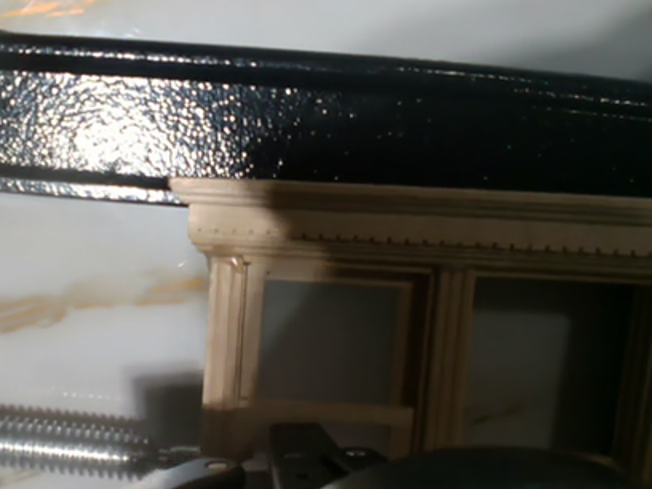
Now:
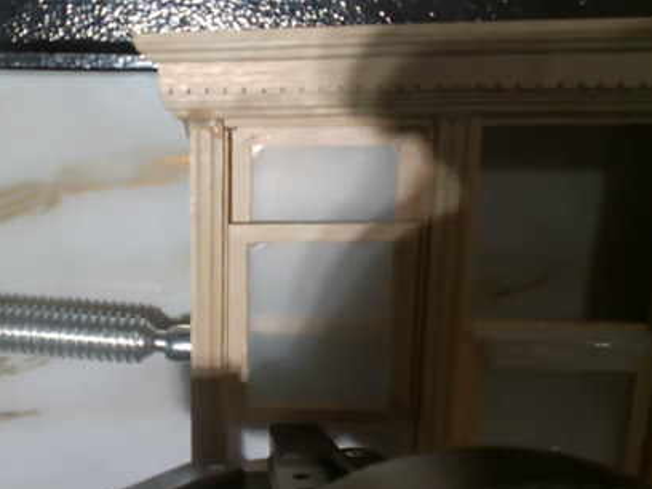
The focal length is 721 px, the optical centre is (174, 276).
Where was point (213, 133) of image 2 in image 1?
[233, 267]
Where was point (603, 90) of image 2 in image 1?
[581, 254]
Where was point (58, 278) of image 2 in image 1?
[57, 391]
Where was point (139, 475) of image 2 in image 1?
out of view
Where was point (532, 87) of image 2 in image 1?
[523, 248]
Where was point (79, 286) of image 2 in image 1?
[78, 400]
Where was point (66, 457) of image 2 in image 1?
out of view
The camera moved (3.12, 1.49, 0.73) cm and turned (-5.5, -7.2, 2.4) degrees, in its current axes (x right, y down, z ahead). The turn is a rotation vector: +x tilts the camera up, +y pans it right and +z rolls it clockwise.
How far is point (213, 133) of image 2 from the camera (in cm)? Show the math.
In image 1: (233, 267)
Lens distortion: small
With the camera's turn undone = (233, 267) rotated by (5.5, 7.2, -2.4) degrees = (324, 192)
Disparity in x = 324 - 213 = 111 px
Pixels from centre = 324 - 174 = 150 px
Depth = (focal length · move right - pixels from centre · move ahead) / disparity = (721 · 3.12 - 150 · 0.73) / 111 = (2249.52 - 109.5) / 111 = 2140.02 / 111 = 19.3 cm
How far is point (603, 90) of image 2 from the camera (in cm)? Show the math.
In image 1: (581, 254)
Lens distortion: small
With the camera's turn undone = (581, 254) rotated by (5.5, 7.2, -2.4) degrees = (712, 159)
Disparity in x = 712 - 603 = 109 px
Pixels from centre = 712 - 174 = 538 px
Depth = (focal length · move right - pixels from centre · move ahead) / disparity = (721 · 3.12 - 538 · 0.73) / 109 = (2249.52 - 392.74) / 109 = 1856.78 / 109 = 17.0 cm
